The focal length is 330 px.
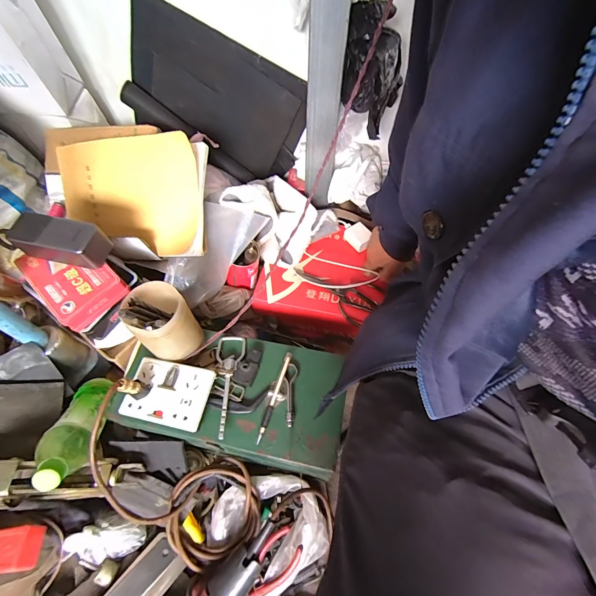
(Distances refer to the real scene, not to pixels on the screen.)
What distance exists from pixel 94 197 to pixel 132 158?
107mm

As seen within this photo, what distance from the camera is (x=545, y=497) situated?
21.2 cm

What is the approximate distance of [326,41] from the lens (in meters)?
0.460

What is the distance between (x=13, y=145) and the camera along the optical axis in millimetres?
573

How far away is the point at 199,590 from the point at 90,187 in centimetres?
63.6

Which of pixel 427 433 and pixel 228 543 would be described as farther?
pixel 228 543

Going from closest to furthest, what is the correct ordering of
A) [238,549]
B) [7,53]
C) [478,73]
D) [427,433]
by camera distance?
[478,73] < [427,433] < [238,549] < [7,53]

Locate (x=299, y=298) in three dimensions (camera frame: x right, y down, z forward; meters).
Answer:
(0.002, 0.000, 0.617)

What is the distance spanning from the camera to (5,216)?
54.6cm

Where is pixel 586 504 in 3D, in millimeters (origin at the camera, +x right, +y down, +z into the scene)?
(189, 135, 213)

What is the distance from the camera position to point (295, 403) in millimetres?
461

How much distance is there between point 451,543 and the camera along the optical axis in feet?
0.557

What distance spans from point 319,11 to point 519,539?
0.585 metres

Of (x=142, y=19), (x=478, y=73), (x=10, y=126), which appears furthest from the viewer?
(x=10, y=126)

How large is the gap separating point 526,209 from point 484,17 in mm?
89

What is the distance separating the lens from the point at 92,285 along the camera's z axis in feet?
1.544

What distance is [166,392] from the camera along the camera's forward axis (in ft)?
1.458

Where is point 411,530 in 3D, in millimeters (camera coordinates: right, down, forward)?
(63, 128, 179)

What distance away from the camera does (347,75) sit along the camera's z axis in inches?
19.90

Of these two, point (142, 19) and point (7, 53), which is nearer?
point (7, 53)

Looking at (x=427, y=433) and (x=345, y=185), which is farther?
(x=345, y=185)

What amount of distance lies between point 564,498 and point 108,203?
0.700 metres

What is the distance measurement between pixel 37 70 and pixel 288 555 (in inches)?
31.84
